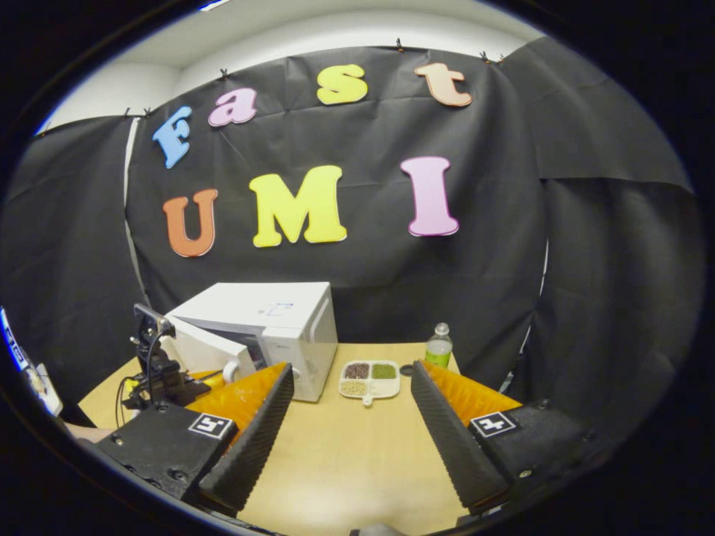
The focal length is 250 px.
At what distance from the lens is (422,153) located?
2.333 feet

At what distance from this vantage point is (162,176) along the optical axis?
763mm

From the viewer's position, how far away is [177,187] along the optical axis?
782 mm

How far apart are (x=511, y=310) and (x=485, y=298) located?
0.15 metres

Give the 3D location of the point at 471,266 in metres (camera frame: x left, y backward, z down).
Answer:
(-0.408, -0.791, -0.007)

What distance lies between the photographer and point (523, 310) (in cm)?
81.7

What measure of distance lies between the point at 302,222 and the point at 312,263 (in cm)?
17.5

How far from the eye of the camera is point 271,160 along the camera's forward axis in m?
0.77

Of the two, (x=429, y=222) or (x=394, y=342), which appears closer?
(x=429, y=222)

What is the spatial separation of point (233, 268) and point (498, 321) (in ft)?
3.64

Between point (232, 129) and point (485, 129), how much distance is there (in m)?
0.98

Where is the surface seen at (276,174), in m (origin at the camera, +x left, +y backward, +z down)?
(0.294, -0.789, -0.396)

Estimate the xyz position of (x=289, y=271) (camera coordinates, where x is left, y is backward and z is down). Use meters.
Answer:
(0.255, -0.870, 0.014)

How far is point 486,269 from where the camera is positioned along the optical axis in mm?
786

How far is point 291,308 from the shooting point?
1.782ft

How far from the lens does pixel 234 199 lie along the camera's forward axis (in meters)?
0.80

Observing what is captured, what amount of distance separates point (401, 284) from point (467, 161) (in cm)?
54.9

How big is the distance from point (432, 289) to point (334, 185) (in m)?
0.54

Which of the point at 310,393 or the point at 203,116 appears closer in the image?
the point at 310,393

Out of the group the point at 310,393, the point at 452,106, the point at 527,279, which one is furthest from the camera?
the point at 527,279

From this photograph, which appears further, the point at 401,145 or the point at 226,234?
the point at 226,234

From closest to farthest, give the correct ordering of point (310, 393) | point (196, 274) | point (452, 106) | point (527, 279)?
point (310, 393) < point (452, 106) < point (527, 279) < point (196, 274)

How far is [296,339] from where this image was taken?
428 mm
